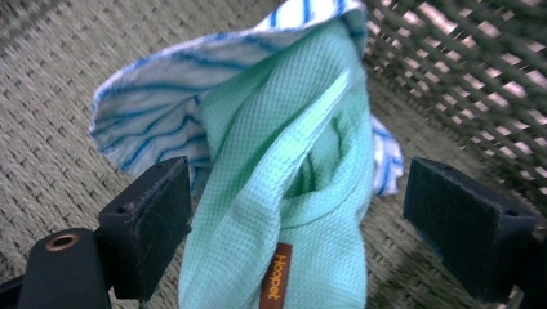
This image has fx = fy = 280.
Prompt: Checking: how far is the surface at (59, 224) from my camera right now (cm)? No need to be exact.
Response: The camera is 18 centimetres from the surface at (59, 224).

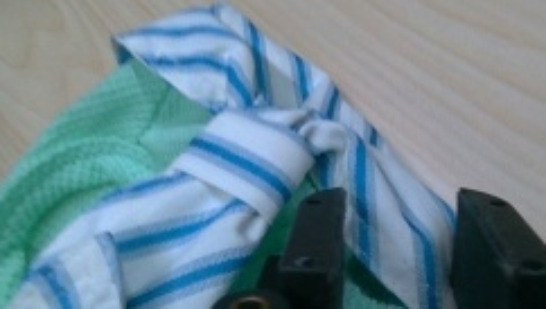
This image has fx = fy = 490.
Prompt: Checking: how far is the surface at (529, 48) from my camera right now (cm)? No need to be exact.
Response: The camera is 16 centimetres from the surface at (529, 48).

